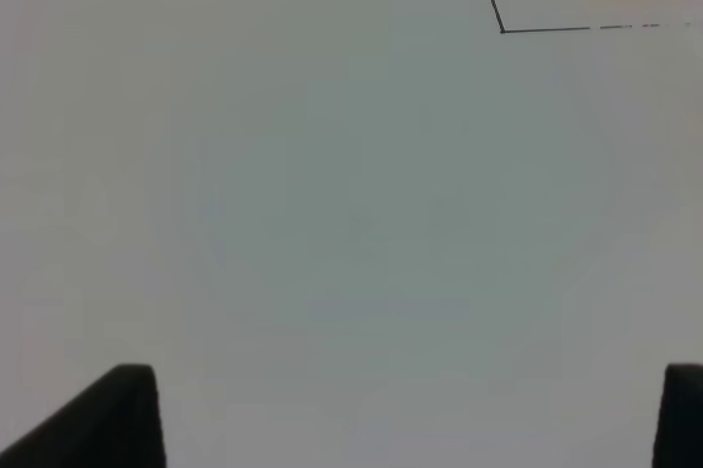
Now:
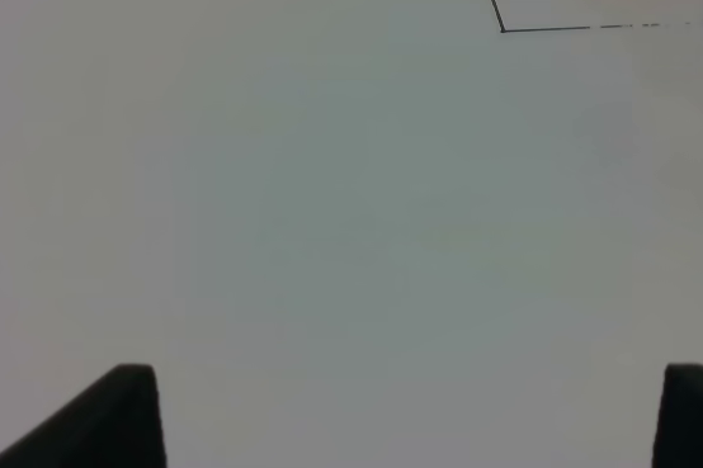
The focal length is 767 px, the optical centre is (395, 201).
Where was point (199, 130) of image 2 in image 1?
[199, 129]
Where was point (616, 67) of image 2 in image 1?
[615, 68]
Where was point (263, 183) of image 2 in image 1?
[262, 182]
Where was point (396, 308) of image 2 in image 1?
[396, 308]
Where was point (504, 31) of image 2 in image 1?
[504, 31]
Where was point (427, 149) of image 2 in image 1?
[426, 149]
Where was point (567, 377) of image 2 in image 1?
[568, 377]
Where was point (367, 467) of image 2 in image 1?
[367, 467]
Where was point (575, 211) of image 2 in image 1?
[575, 211]
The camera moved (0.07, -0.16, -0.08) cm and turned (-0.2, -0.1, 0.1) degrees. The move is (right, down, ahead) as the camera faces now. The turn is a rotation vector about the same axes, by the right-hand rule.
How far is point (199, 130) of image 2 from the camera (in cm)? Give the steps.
Same point in image 1: (199, 129)
Lens distortion: small
Corrected for the turn = (199, 129) rotated by (0.2, 0.1, -0.1) degrees = (200, 127)
Shift in y = 127 - 130 = -3 px, too small to triangulate
Estimated depth ≈ 44.0 cm
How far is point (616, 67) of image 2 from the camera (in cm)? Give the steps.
Same point in image 1: (615, 68)
Lens distortion: small
Corrected for the turn = (615, 68) rotated by (0.2, 0.1, -0.1) degrees = (616, 65)
Shift in y = 65 - 67 = -2 px, too small to triangulate
Estimated depth ≈ 50.4 cm
